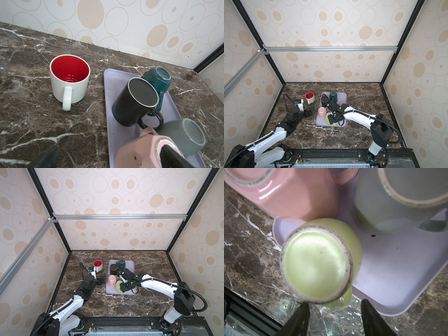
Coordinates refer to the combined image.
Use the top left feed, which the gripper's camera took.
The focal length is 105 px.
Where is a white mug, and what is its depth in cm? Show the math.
Location: (68, 83)
Edges: (51, 84), (88, 80)
Apparent size = √((88 - 51)² + (84 - 80)²) = 37 px
Real size ≈ 7.9 cm
Depth = focal length · real size / apparent size = 105 · 7.9 / 37 = 22.4 cm
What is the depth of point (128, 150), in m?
0.180
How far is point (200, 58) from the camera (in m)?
0.667
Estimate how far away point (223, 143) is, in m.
0.374
